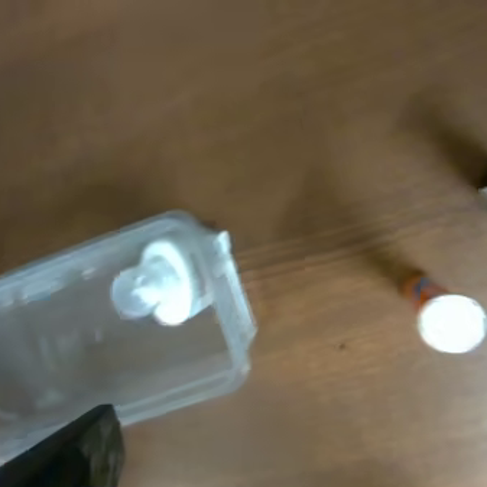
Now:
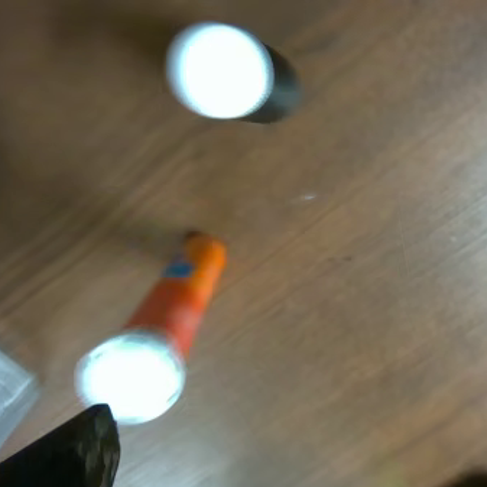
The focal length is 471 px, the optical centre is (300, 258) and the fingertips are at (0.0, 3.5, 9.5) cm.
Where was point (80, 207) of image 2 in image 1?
[356, 226]
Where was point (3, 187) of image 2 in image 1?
[316, 197]
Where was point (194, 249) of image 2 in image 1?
[416, 283]
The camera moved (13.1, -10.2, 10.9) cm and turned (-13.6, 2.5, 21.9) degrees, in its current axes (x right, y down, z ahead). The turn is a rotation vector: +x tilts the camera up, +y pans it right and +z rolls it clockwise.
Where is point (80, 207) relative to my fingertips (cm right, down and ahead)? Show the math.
Same point in image 1: (356, 226)
Lens distortion: small
Corrected for the turn = (356, 226) rotated by (13.6, -2.5, -21.9) degrees = (299, 97)
Shift in x = 299 - 80 = 219 px
Pixels from centre = 299 - 300 = -1 px
Depth = (focal length * move right - pixels from centre * move ahead) / shift = (471 * 13.1 - (-1) * 10.9) / 219 = (6170.1 - (-10.9)) / 219 = 6181 / 219 = 28.2 cm
Right of the camera = (x - centre x) * depth / focal length = (80 - 300) * 28.2 / 471 = -13.2 cm
Down from the camera = (y - centre y) * depth / focal length = (207 - 258) * 28.2 / 471 = -3.1 cm
From the fingertips = (right, down, depth) - fingertips = (-13.2, -3.1, 28.2) - (0.0, 3.5, 9.5) = (-13.2, -6.6, 18.7) cm
Between the fingers? no
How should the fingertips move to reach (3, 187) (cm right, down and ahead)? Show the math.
Same point in image 1: (316, 197)
Lens distortion: small
Corrected for the turn = (316, 197) rotated by (13.6, -2.5, -21.9) degrees = (249, 82)
Shift in x = 249 - 3 = 246 px
Pixels from centre = 249 - 300 = -51 px
Depth = (focal length * move right - pixels from centre * move ahead) / shift = (471 * 13.1 - (-51) * 10.9) / 246 = (6170.1 - (-555.9)) / 246 = 6726 / 246 = 27.3 cm
Right of the camera ≈ -17.4 cm
Down from the camera ≈ -4.2 cm
From the fingertips = (right, down, depth) - fingertips = (-17.4, -4.2, 27.3) - (0.0, 3.5, 9.5) = (-17.4, -7.7, 17.8) cm
Between the fingers? no
